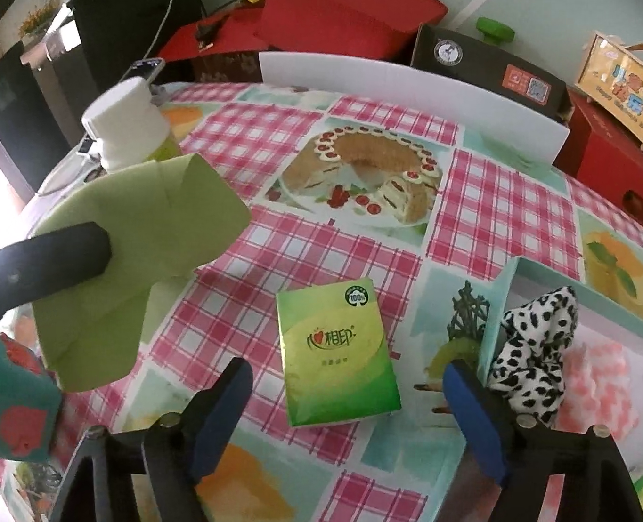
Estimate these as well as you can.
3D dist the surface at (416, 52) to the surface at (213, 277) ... 0.302 m.
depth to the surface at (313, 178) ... 0.208 m.
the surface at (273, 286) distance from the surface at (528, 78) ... 0.338 m.
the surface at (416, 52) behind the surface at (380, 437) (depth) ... 0.131 m.
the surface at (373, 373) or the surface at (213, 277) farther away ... The surface at (213, 277).
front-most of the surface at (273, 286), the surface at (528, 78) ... The surface at (273, 286).
